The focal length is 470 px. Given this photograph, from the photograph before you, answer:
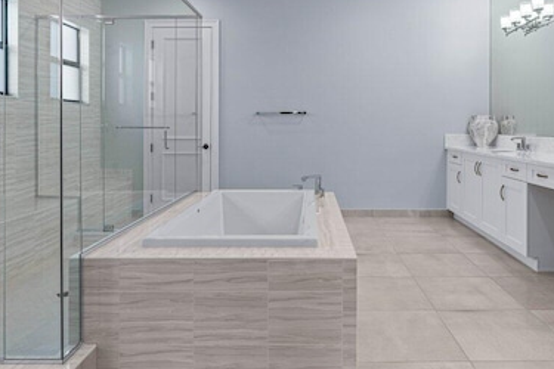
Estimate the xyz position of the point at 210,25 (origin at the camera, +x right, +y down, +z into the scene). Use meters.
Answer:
(-0.72, -1.73, 4.99)

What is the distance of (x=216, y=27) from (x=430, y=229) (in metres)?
3.09

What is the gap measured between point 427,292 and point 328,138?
246 centimetres

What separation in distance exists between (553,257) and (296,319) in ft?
7.57

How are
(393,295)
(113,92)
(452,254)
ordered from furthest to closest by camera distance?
(452,254) > (393,295) > (113,92)

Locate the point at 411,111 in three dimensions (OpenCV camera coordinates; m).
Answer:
(1.48, -0.81, 4.97)

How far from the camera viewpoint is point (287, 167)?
5.15 meters

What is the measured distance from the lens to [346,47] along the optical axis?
4939mm

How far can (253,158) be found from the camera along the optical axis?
514 centimetres

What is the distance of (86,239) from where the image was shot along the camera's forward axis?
2.12 metres

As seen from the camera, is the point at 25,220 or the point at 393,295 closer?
the point at 25,220

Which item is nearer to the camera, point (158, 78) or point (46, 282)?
point (46, 282)

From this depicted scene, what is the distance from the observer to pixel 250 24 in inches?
196

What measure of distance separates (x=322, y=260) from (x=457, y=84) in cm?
373

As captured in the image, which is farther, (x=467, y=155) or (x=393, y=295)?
(x=467, y=155)

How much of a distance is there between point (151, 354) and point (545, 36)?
12.3 feet

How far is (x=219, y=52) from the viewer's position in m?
5.01

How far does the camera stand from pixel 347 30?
4915mm

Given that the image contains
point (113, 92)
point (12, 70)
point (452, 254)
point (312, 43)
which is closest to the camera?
point (12, 70)

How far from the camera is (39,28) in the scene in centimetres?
189

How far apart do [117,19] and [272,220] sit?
1885 millimetres

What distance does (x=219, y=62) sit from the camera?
16.5 feet

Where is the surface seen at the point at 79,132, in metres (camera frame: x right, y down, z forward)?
(-0.85, -0.24, 2.08)
